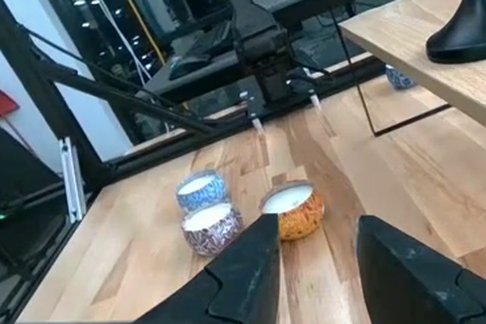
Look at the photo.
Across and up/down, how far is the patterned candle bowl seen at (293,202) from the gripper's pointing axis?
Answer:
left 0.4 cm, then down 12.7 cm
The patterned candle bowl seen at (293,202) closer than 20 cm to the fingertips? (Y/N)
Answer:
N
